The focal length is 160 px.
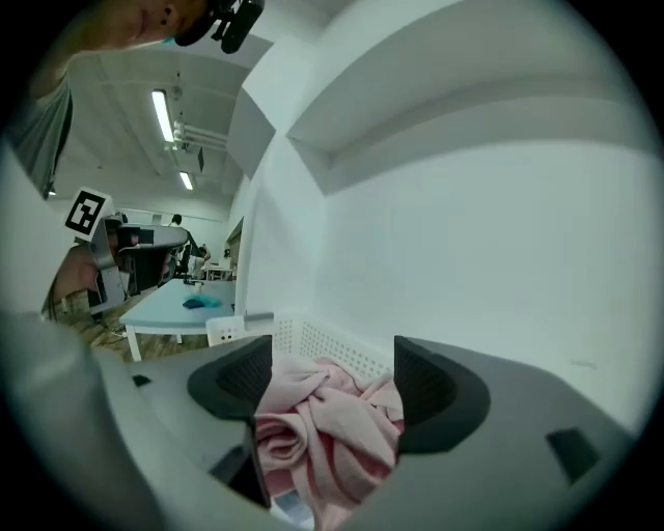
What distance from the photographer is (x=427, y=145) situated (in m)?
0.221

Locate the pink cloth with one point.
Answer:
[332,426]

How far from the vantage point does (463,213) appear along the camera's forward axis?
185mm

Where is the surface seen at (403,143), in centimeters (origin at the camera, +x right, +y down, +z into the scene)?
(14.9, -24.8, 26.2)

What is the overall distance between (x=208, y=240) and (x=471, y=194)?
5.601 metres

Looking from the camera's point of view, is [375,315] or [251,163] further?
[251,163]

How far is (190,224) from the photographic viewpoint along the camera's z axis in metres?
3.743

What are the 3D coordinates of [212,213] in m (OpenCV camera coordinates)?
(-3.676, -1.541, 4.040)

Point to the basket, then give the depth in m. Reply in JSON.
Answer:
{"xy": [312, 343], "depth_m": 0.382}

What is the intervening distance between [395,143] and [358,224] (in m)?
0.200

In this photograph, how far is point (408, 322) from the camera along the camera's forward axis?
24.1cm

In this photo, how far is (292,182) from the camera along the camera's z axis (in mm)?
404

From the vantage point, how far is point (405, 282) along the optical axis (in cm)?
25.4

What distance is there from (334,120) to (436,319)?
0.479 m

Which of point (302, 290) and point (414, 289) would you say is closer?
point (414, 289)

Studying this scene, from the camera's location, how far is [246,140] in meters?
0.454

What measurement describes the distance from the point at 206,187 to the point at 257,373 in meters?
5.837

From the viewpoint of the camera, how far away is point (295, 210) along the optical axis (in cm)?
41.6
